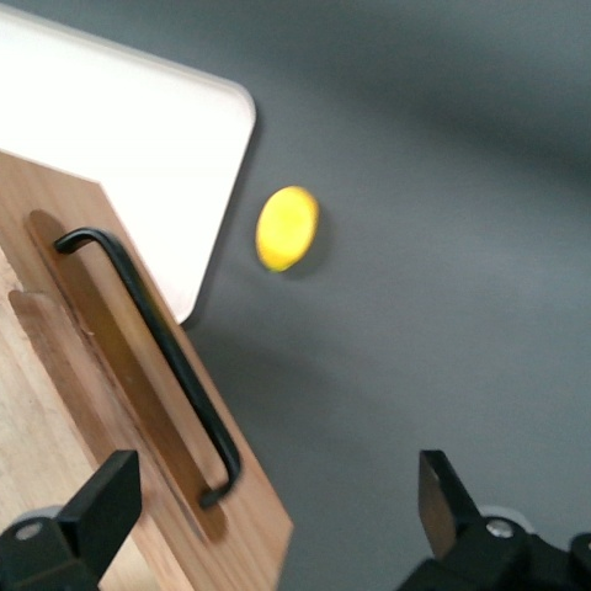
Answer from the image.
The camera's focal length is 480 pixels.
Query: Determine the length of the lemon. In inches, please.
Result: 3.4
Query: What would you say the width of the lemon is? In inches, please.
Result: 2.3
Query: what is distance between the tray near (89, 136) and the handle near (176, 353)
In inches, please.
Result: 16.8
